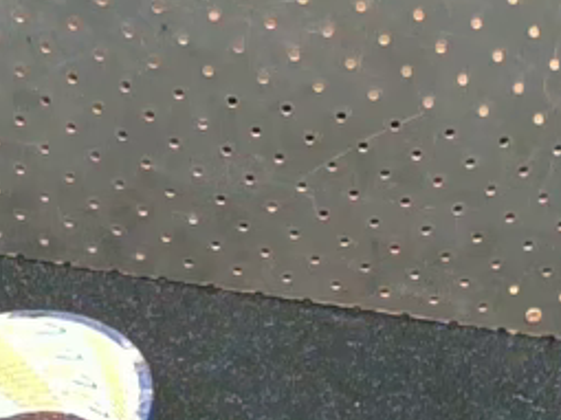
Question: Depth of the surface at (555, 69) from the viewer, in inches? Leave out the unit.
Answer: 12.7

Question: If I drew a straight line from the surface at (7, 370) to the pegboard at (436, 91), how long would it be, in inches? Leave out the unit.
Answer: 8.6

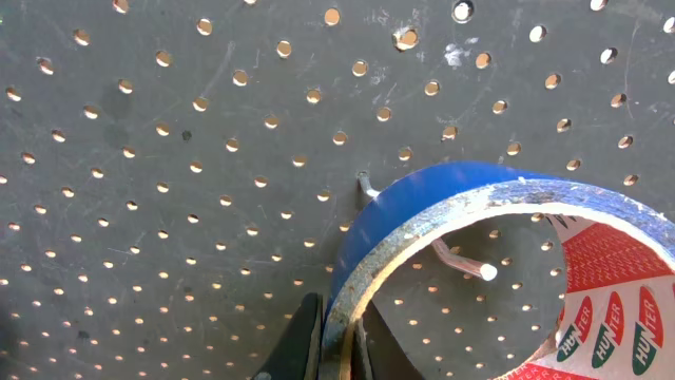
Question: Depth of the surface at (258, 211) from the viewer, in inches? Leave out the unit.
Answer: 5.7

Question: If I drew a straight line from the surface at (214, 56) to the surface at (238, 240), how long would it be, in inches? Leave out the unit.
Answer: 3.0

